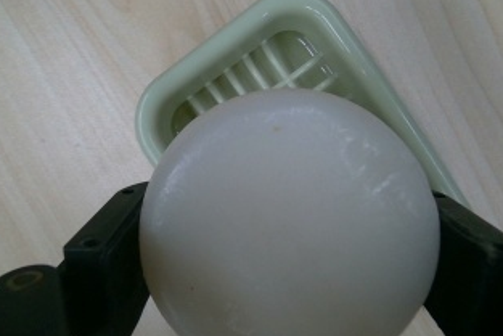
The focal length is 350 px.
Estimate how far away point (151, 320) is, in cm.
16.8
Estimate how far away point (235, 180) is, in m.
0.07
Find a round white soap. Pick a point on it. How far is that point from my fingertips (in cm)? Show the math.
Where the fingertips would meet: pixel (269, 197), depth ≈ 11.2 cm
Round white soap: pixel (291, 221), depth ≈ 7.0 cm
Forward = object depth − fingertip depth = 7.0 − 11.2 = -4.2 cm
Right of the fingertips ≈ 0.1 cm
Down from the fingertips ≈ 0.2 cm
Total distance = √(forward² + right² + down²) = √((-4.2)² + 0.1² + 0.2²) = 4.2 cm
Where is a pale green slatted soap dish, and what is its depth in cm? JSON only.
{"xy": [288, 44], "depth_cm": 12.6}
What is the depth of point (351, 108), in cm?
7.2
